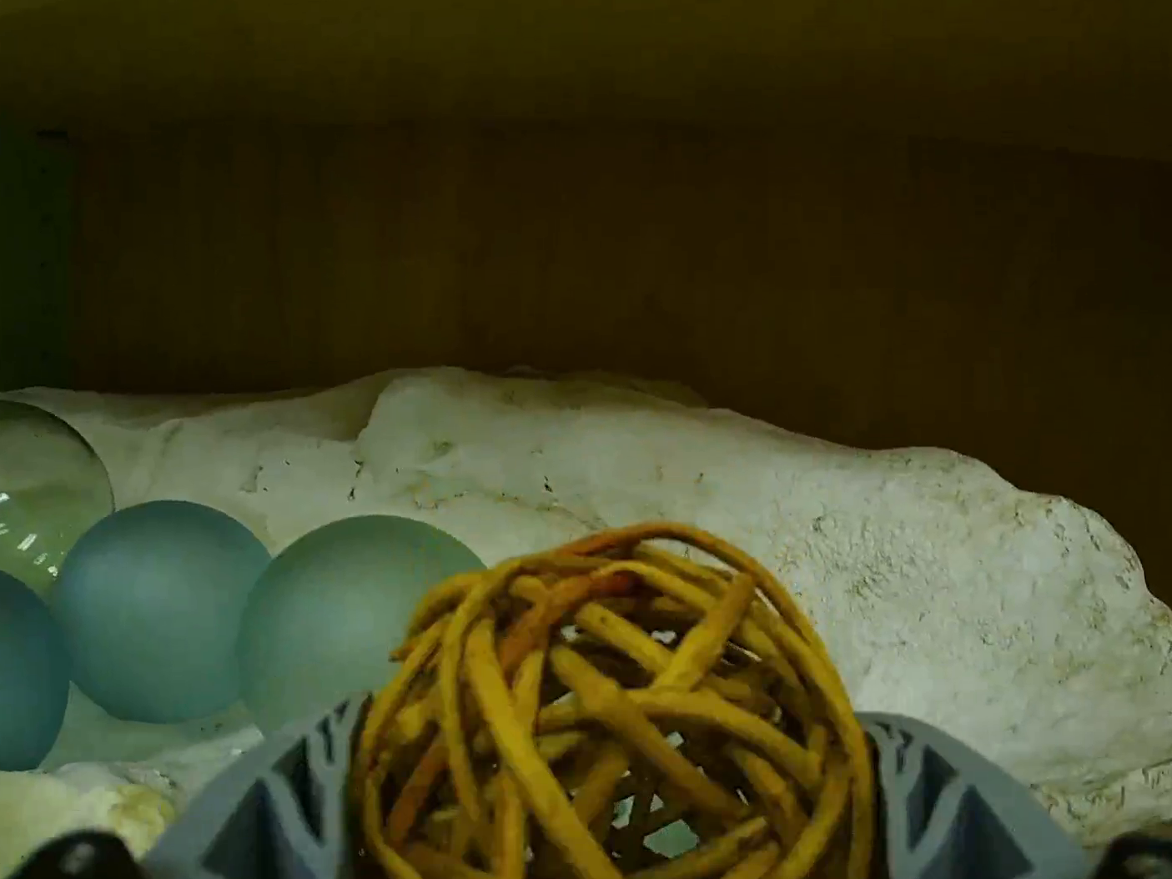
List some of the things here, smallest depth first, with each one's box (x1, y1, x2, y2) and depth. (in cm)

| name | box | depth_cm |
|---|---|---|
| textured glass ball | [239, 515, 484, 735] | 27.2 |
| textured glass ball | [52, 500, 270, 722] | 29.9 |

